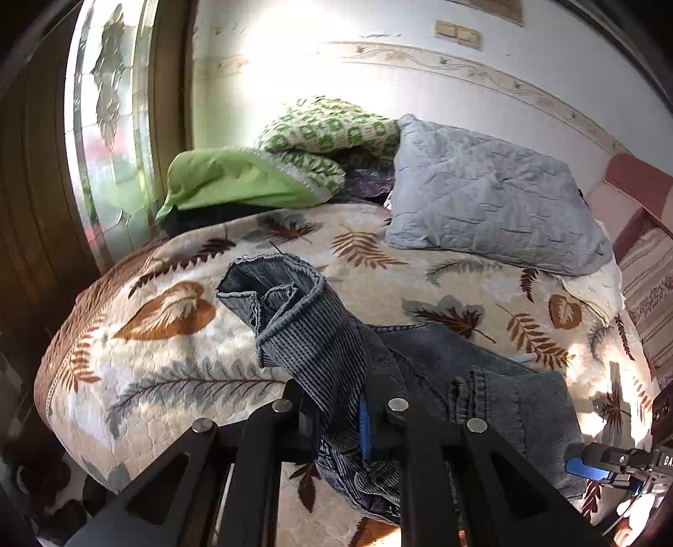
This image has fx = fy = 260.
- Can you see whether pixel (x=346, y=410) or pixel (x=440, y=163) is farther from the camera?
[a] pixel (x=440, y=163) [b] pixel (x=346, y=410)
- a
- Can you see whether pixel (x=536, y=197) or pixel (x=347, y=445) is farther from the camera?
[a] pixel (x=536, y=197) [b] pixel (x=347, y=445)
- a
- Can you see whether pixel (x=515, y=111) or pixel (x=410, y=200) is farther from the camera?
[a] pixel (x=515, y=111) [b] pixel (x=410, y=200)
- a
